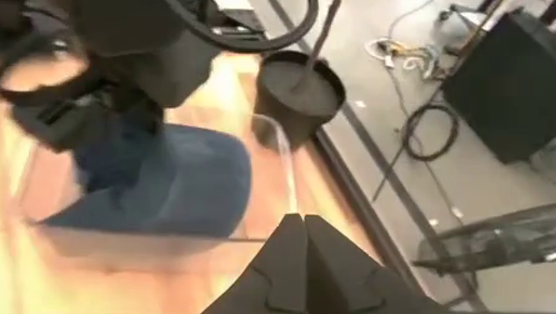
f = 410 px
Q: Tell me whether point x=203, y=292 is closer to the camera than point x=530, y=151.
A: Yes
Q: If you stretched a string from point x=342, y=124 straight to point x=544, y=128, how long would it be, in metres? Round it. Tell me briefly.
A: About 1.1 meters apart.
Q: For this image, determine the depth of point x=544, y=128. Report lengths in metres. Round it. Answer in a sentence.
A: The camera is 2.1 meters from point x=544, y=128.
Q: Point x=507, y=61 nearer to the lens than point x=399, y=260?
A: No
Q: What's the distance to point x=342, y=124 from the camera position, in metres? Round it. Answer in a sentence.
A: Point x=342, y=124 sits about 2.0 meters away.
